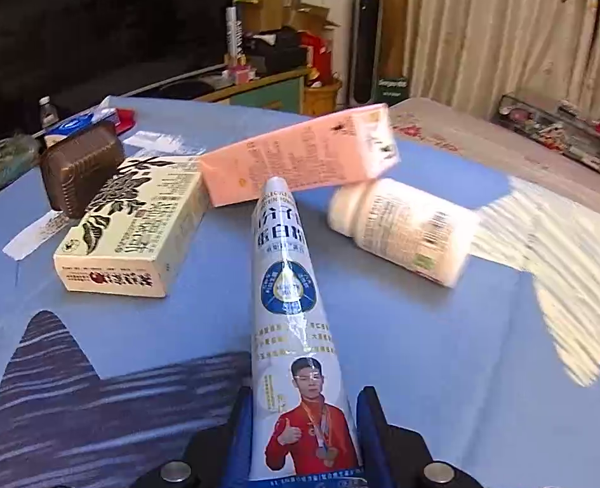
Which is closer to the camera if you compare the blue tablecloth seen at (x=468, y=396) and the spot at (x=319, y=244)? the blue tablecloth seen at (x=468, y=396)
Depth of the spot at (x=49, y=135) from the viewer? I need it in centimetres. 37.3 centimetres
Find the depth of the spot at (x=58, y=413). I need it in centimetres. 15.3 centimetres
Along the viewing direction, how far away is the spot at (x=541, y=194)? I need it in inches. 10.6 inches
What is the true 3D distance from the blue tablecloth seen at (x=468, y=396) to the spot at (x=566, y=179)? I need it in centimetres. 187.5 centimetres
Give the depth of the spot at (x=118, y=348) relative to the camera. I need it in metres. 0.186 metres
